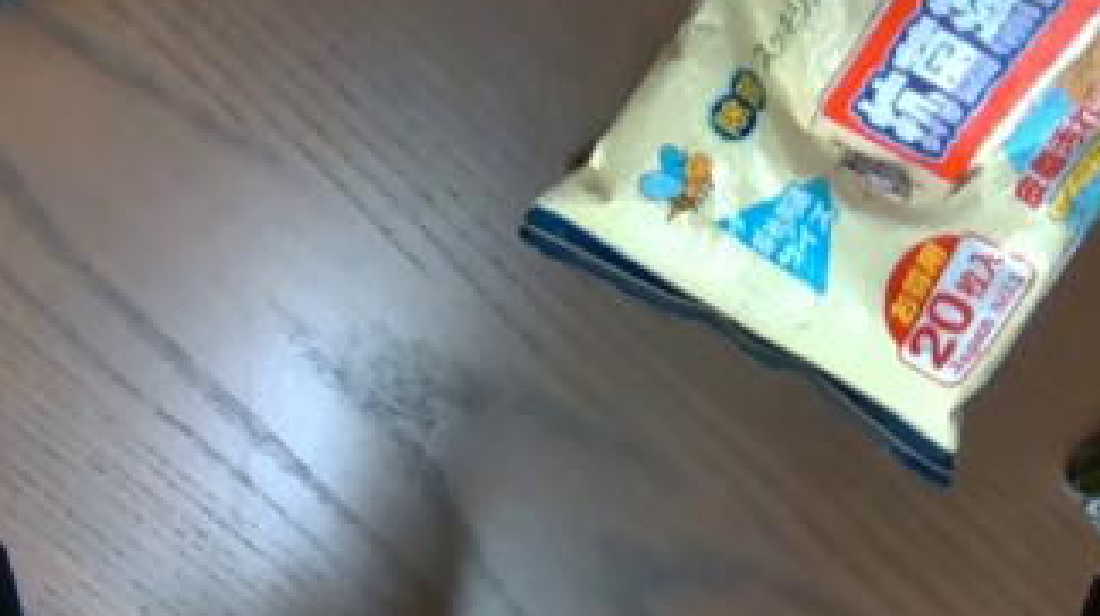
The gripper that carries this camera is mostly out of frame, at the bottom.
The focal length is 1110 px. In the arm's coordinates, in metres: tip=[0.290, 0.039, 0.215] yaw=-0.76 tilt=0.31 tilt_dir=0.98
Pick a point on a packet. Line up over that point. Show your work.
Packet: pixel (842, 188)
Where the gripper would land: (578, 232)
Gap right in the image ≈ 0.066 m
Gap up in the image ≈ 0.013 m
Image right, in the arm's axes = (cos(yaw), sin(yaw)) = (cos(-0.76), sin(-0.76)) = (0.725, -0.689)
Image up, in the arm's axes = (-sin(yaw), cos(yaw)) = (0.689, 0.725)
Move = gap right * image right + gap up * image up = 0.066 * (0.725, -0.689) + 0.013 * (0.689, 0.725) = (0.057, -0.036) m
Goal = tip + move = (0.290, 0.039) + (0.057, -0.036) = (0.347, 0.003) m
Distance to move = sqrt(0.057^2 + (-0.036)^2) = 0.067 m
Lined up before the move (within 0.02 m)? 0.067 >= 0.02, so no
